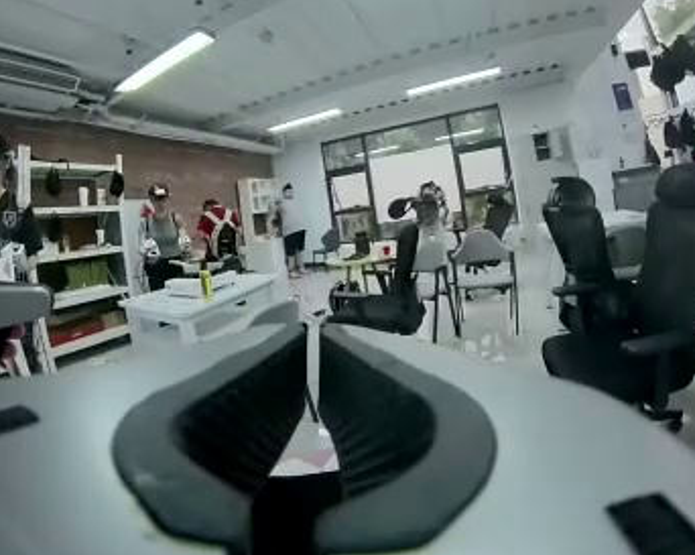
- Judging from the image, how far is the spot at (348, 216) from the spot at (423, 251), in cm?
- Roughly 252.6 centimeters.
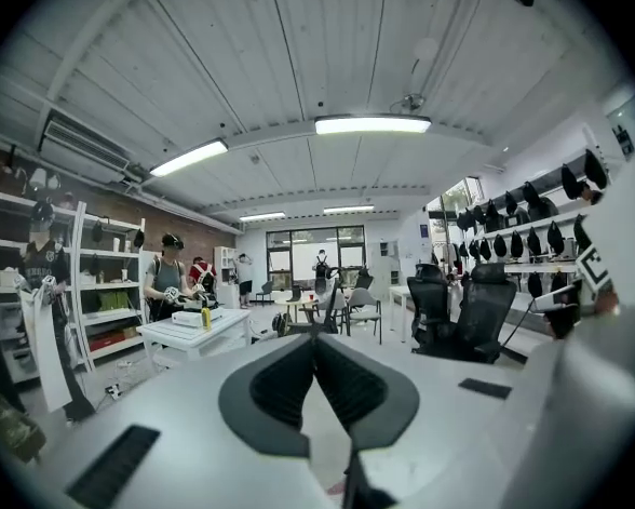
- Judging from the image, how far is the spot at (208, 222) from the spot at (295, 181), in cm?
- Roughly 243.7 centimeters.
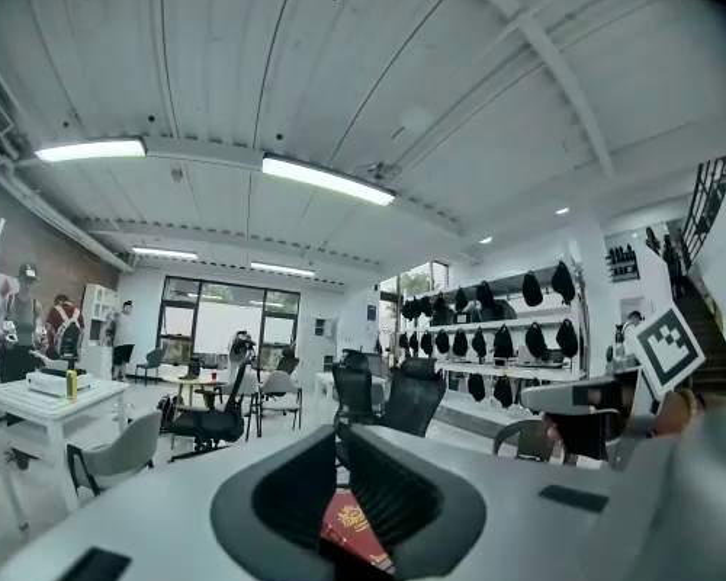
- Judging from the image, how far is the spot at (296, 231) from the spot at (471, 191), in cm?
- Roughly 243.0 centimeters.
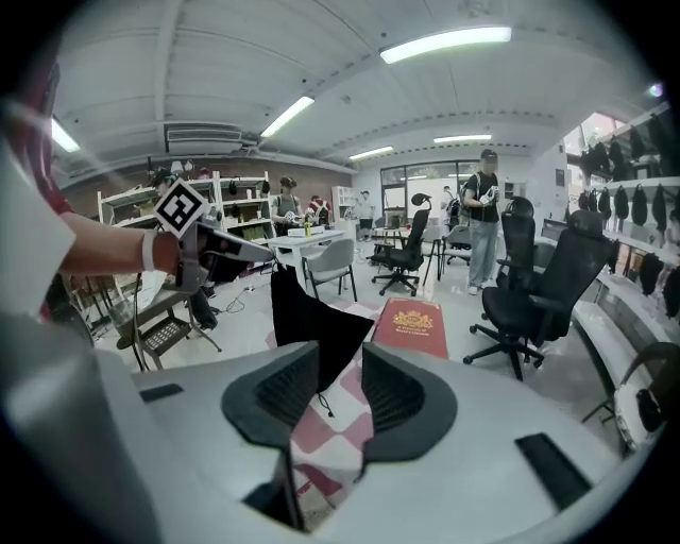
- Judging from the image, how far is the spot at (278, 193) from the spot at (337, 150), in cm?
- Roughly 187.2 centimeters.
